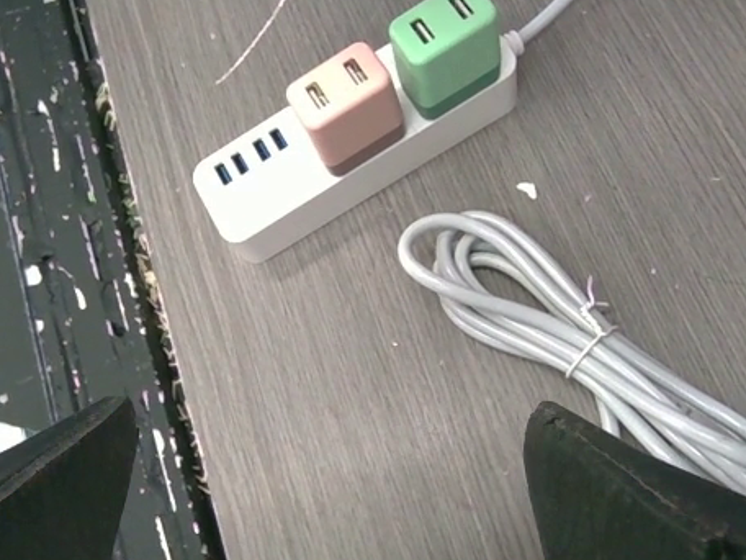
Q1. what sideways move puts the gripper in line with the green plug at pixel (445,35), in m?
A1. Maybe 0.046 m right.

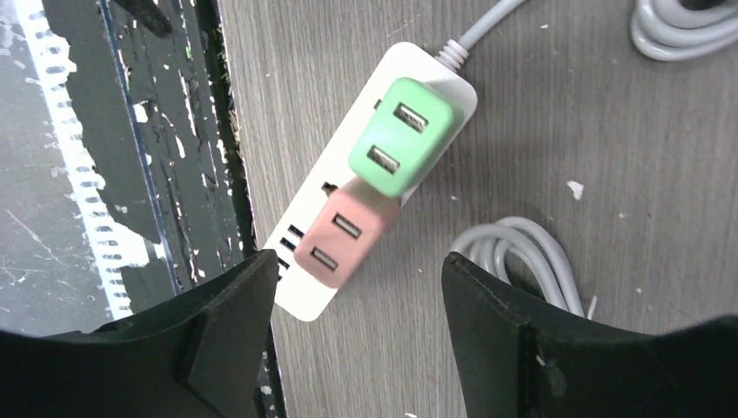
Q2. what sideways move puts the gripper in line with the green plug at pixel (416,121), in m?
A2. Maybe 0.021 m right.

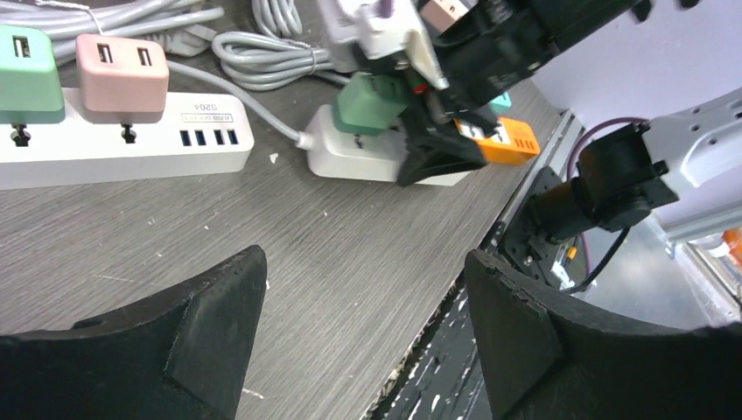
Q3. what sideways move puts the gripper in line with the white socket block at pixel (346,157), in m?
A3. Maybe 0.016 m left.

